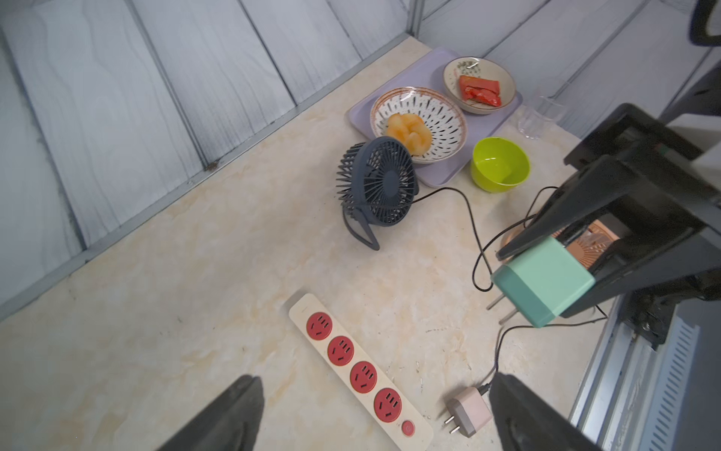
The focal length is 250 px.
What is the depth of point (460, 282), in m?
0.426
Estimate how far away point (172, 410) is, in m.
0.332
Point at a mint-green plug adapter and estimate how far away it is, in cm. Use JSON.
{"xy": [544, 279], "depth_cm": 15.2}
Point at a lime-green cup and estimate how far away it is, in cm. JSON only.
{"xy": [499, 165], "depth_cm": 51.4}
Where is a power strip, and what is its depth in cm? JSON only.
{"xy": [386, 404], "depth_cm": 32.6}
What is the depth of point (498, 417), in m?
0.086
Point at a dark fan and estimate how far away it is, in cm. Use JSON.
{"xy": [376, 173], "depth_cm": 37.9}
